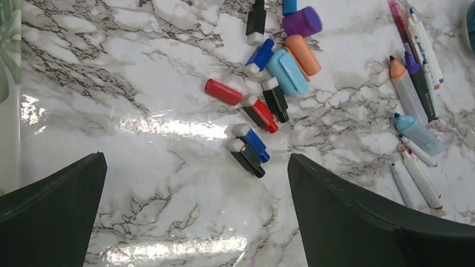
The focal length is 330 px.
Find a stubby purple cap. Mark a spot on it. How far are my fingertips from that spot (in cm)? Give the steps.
Where the fingertips would meet: at (196, 162), depth ≈ 14.9 cm
Stubby purple cap: at (303, 22), depth ≈ 29.4 cm
Forward = object depth - fingertip depth = 29.4 - 14.9 = 14.5 cm
Right of the fingertips ≈ 9.1 cm
Down from the fingertips ≈ -10.7 cm
Distance = sqrt(forward^2 + right^2 + down^2) = sqrt(14.5^2 + 9.1^2 + (-10.7)^2) = 20.2 cm
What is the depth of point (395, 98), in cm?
40.2
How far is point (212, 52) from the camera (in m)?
0.271
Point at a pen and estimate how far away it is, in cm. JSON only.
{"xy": [417, 173], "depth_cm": 40.1}
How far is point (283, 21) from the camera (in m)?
0.311
